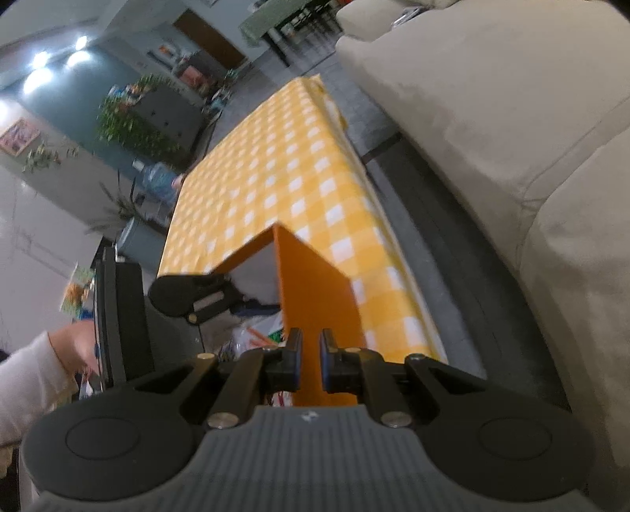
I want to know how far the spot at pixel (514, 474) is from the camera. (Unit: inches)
1.3
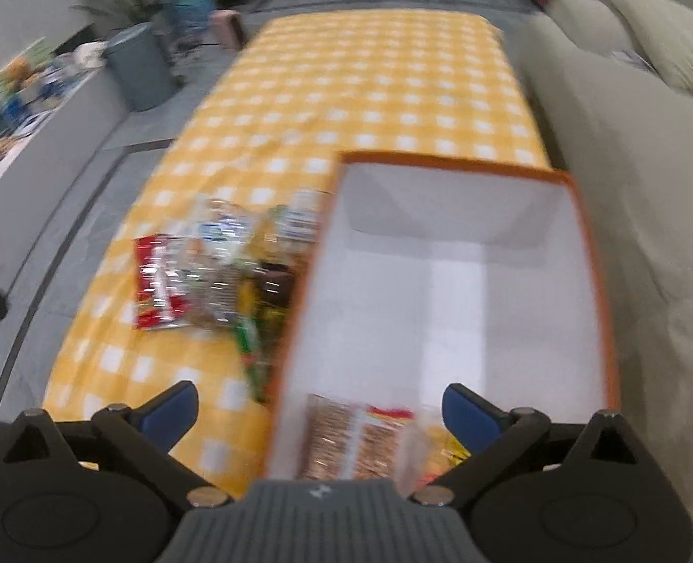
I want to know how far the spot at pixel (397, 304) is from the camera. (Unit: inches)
14.6
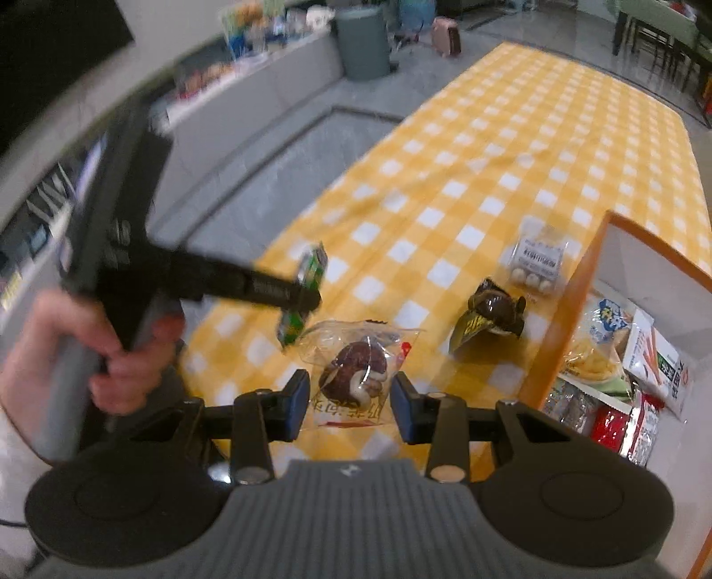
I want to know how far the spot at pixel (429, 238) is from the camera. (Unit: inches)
14.9
